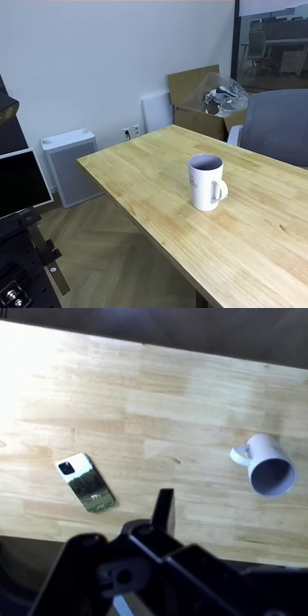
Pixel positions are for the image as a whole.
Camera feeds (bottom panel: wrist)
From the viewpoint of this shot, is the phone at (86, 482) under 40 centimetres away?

No.

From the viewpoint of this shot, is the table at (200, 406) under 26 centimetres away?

No.

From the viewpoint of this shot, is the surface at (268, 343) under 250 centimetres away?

Yes.

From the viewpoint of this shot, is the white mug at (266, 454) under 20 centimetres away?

No.

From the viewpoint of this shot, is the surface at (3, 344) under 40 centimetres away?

No.

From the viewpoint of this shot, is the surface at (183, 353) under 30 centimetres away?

No.

